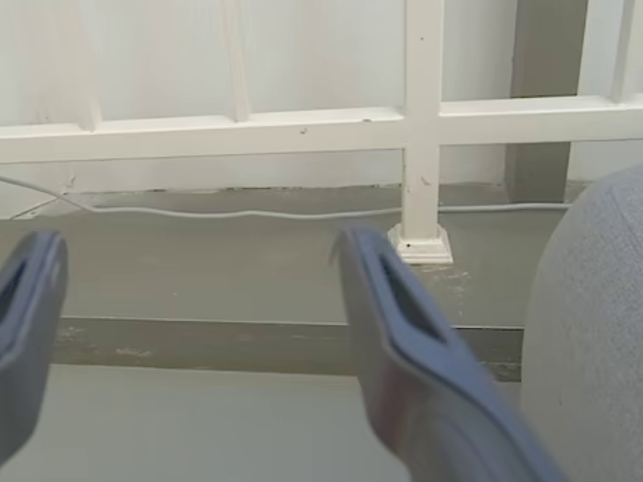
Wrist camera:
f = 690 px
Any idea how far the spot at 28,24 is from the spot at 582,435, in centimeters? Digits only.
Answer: 92
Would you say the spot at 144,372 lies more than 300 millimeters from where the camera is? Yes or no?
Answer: Yes.
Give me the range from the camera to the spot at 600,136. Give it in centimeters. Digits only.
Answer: 79
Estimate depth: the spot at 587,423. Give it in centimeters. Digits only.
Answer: 43
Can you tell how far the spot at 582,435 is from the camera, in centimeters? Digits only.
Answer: 44
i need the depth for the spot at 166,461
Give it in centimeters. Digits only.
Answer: 71
